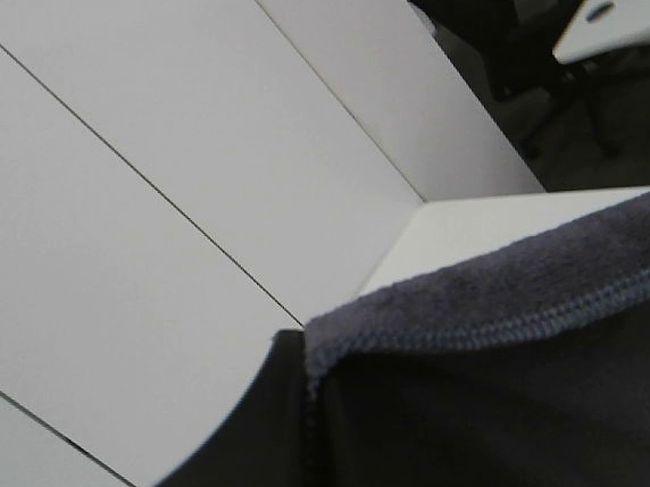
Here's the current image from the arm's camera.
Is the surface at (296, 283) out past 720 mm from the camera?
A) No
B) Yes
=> B
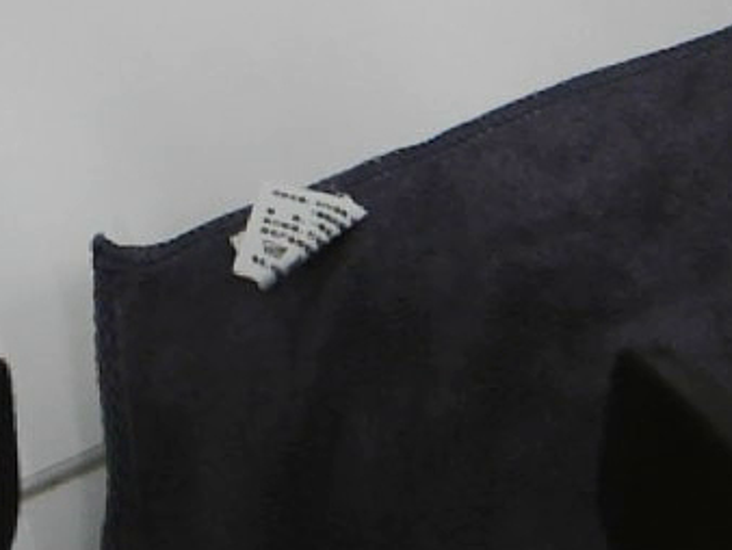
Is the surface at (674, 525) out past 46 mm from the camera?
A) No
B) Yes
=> B
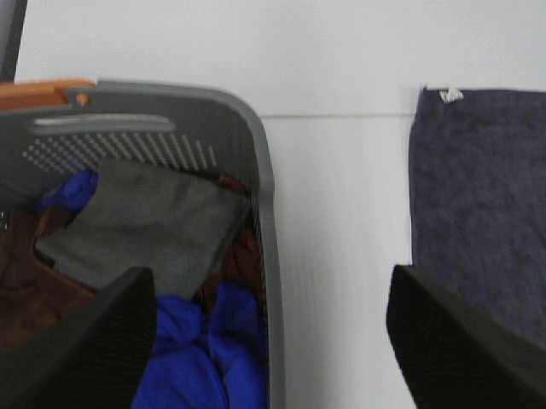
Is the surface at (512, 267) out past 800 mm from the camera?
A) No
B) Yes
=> A
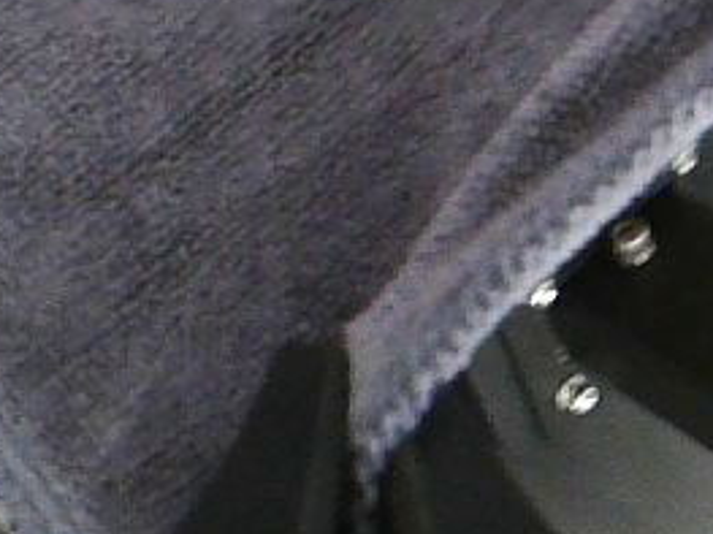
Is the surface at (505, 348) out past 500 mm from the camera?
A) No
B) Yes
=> A
